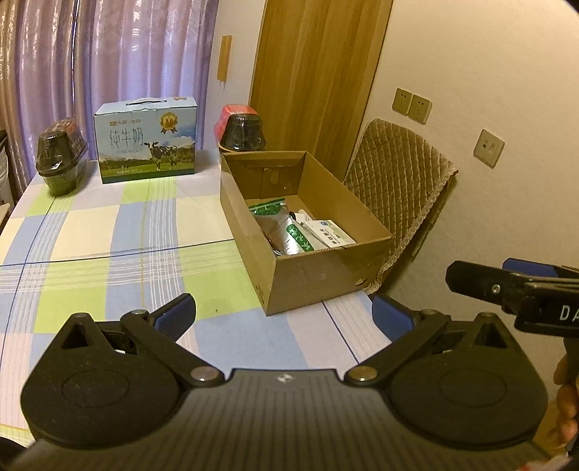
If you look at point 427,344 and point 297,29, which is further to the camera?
point 297,29

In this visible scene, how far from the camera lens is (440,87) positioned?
70.3cm

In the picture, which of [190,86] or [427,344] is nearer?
[427,344]

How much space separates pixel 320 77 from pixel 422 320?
3.222 feet

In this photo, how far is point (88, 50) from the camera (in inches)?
36.87

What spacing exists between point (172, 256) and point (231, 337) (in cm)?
20.7

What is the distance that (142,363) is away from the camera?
58mm

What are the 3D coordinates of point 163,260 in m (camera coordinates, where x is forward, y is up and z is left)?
(0.478, -0.057, 0.233)

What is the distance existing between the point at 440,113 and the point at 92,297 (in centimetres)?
105.7

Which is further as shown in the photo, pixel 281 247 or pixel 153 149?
pixel 153 149

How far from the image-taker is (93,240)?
471mm

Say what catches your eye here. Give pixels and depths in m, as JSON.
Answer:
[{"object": "checked tablecloth", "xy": [109, 236], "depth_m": 0.491}, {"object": "quilted chair", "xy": [398, 188], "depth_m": 0.883}, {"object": "open cardboard box", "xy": [318, 275], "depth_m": 0.406}, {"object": "blue milk carton case", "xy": [145, 145], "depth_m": 0.616}]

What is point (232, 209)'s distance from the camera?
0.53 meters

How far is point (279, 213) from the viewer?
504 mm

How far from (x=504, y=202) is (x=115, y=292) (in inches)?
38.17

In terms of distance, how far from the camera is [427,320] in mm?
84

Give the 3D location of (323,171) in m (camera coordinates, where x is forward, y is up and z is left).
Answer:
(0.603, 0.136, -0.087)

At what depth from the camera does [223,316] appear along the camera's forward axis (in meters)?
0.41
